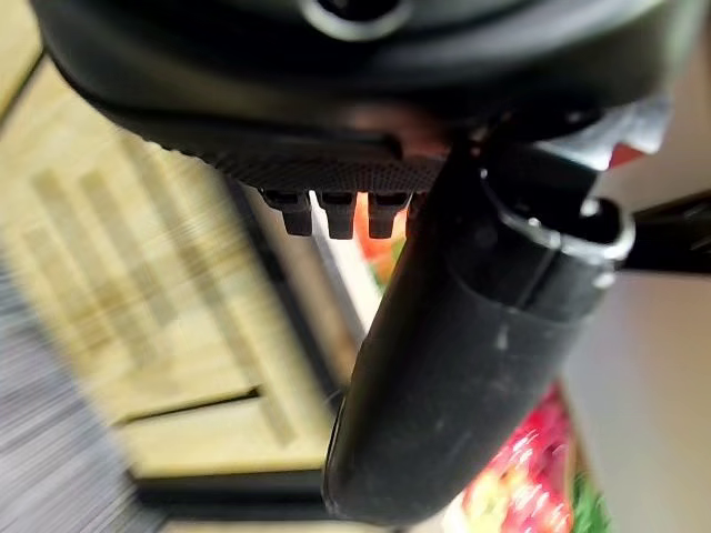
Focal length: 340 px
**Tell me the distance from the viewpoint to the spot at <500, 378>. Report lengths in inches. Just the number.**
2.3

**What's the distance from my viewpoint to the spot at <352, 419> (inches)? Just the number.**
3.2

**How far away does the spot at <518, 257> sit from the point where this was shot (inches)? Just the number.**
1.9

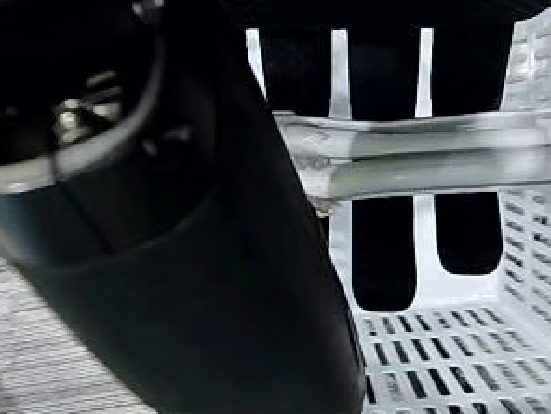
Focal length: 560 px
**Tell me the distance from the viewpoint to the spot at <412, 137>. Report lengths in inches. Just the number.**
3.7

**What's the distance from my viewpoint to the spot at <23, 331> (inches)? Just the number.**
32.0

**How far away does the spot at <295, 400> sit from the point where this was shot (inches)? Just the number.**
2.9

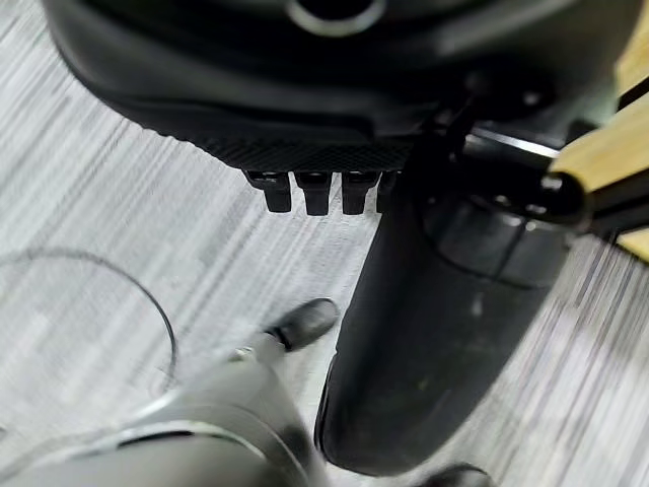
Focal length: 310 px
**Tell me the distance from the viewpoint to the spot at <395, 99>. Report lengths in inches. Just the number.**
1.9

**What's the distance from my viewpoint to the spot at <398, 463> (inches)? Just the number.**
3.2

**How far away does the spot at <152, 227> sit from the point where this was shot (inches)? Just the number.**
23.5

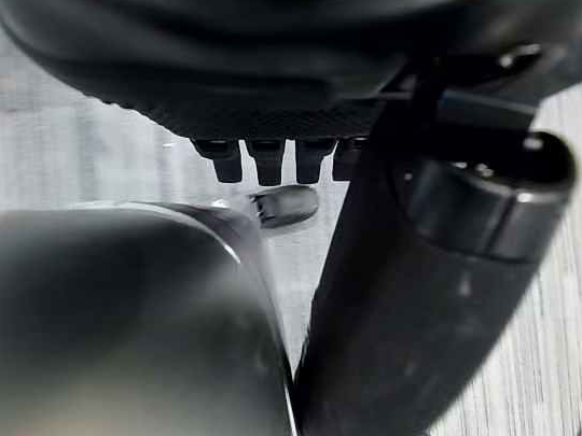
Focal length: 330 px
**Tell me the distance from the viewpoint to the spot at <168, 154>. Report lengths in inches. Just the number.**
23.3

**What's the distance from my viewpoint to the spot at <55, 219> (inches)? Just the number.**
3.4

**How far away does the spot at <341, 219> sit from the point where this was shot (inches)? Just the number.**
2.3

